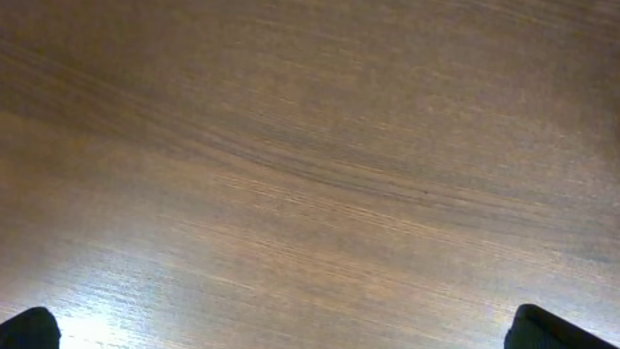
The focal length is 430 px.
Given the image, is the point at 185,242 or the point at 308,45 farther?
the point at 185,242

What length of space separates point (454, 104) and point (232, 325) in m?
0.27

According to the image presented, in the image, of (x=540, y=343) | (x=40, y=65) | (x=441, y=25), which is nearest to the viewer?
(x=540, y=343)

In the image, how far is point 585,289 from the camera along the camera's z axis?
35.6 centimetres

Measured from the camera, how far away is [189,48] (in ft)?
1.18

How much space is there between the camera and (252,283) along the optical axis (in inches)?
14.91

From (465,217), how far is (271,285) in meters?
0.17

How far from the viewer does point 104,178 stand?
37.9cm

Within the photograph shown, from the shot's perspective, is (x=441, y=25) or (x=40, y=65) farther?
(x=40, y=65)

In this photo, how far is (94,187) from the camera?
381mm

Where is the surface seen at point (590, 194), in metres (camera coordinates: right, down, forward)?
(0.225, 0.016, 0.347)

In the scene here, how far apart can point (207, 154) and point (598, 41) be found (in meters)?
0.33

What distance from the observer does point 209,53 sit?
14.17 inches

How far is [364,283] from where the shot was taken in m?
0.37

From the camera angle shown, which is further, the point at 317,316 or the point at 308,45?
the point at 317,316

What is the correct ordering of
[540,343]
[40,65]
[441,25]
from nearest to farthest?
[540,343], [441,25], [40,65]

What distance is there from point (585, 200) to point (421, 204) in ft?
0.42

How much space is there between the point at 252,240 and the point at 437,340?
0.598 ft

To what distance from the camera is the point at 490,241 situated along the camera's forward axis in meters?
0.36

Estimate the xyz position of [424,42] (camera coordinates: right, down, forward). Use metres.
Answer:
(0.091, -0.105, 0.345)

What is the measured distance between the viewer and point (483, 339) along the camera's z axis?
36.7cm

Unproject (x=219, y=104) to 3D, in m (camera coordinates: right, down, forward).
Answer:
(-0.077, -0.059, 0.364)

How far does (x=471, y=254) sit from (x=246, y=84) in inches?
9.32
